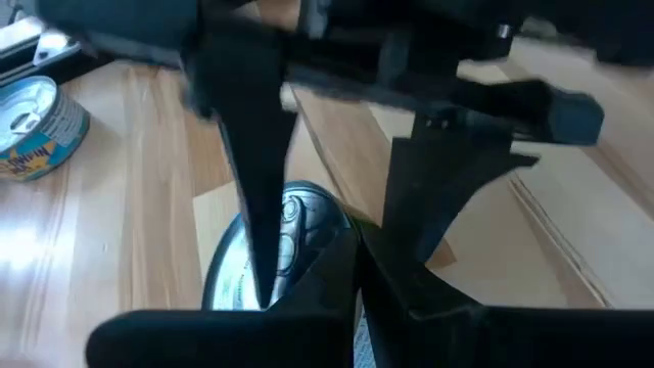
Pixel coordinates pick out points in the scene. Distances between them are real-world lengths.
Operator: Give an estimate of the distance between point (526,224) and point (495,50).
Robot: Approx. 9.7 centimetres.
Operator: What's the 3D distance point (22,348) to point (61,317)?
Robot: Approx. 2.4 centimetres.
Operator: Is point (495,50) or is point (61,317) the farther one from the camera?
Robot: Point (61,317).
Operator: Between point (196,96) and point (234,122), what's the distance?
Robot: Approx. 1.1 centimetres.
